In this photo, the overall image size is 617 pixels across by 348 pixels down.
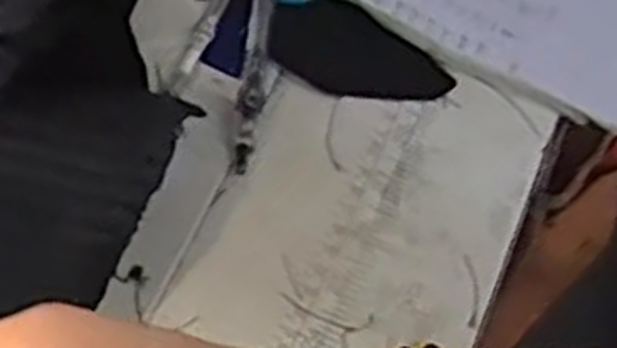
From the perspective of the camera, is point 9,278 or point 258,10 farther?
point 258,10

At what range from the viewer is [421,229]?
0.456 meters

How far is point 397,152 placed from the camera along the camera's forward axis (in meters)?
0.474

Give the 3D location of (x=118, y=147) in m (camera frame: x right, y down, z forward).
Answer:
(-0.065, -0.009, 0.383)

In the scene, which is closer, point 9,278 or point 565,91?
point 9,278

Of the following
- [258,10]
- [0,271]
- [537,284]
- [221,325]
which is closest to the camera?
[0,271]

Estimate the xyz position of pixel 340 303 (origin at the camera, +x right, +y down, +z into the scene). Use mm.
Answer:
(12, 49, 434)

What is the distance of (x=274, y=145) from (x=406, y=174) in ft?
0.179

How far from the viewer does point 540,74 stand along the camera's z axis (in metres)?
0.490

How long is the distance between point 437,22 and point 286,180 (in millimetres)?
101

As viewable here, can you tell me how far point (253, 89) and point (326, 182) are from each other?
0.157ft

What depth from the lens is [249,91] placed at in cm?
45.9

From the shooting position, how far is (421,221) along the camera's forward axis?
0.458 metres

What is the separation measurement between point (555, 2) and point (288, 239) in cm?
16.6

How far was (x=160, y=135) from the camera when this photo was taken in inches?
15.74

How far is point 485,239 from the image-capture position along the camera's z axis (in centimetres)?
45.4

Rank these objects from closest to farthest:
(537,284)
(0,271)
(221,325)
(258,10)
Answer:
(0,271) → (221,325) → (258,10) → (537,284)

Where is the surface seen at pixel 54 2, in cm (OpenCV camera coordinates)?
(-8.5, -5.7, 37.4)

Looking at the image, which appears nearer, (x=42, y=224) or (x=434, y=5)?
(x=42, y=224)

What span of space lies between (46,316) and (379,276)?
8.45 inches

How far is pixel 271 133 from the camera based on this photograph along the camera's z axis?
46.5cm

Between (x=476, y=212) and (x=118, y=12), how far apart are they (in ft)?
0.532

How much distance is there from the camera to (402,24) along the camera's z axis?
19.51 inches
